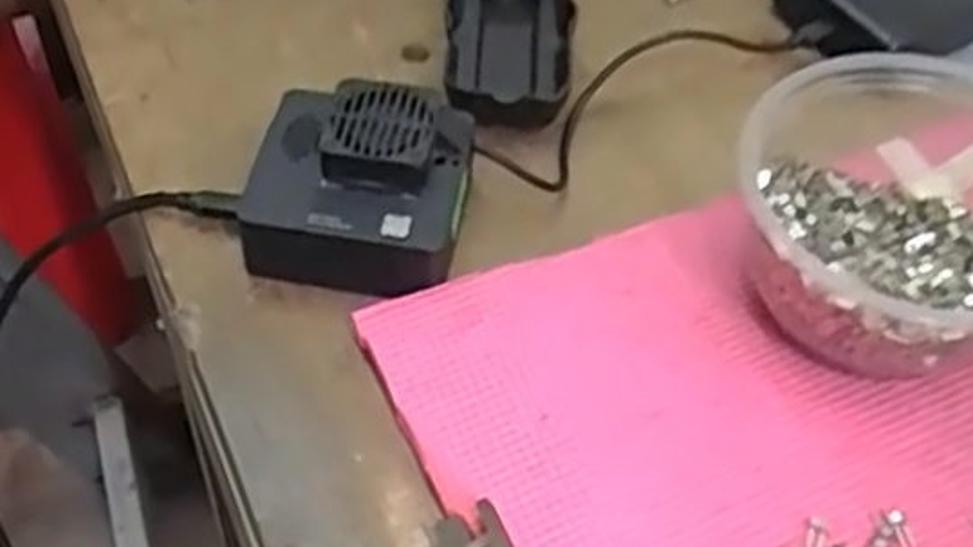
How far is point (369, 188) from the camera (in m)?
0.42
